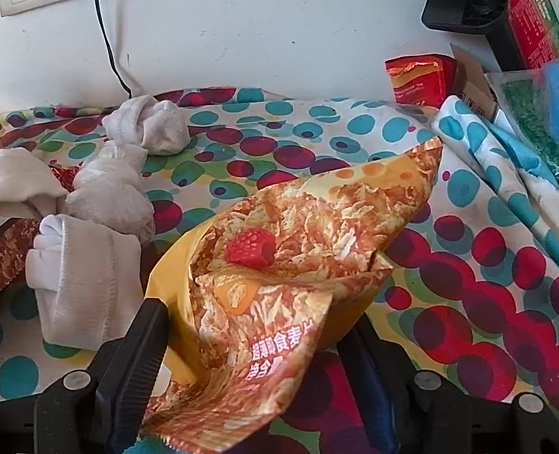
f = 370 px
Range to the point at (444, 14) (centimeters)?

It's 23.0 centimeters away.

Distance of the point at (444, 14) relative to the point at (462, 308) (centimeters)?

21.2 centimeters or so.

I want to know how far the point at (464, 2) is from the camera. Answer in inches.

8.4 inches or so.

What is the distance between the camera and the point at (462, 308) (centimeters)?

About 16.8 centimeters from the camera.

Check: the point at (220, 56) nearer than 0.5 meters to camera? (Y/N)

Y

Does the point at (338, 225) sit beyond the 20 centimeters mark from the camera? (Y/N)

N

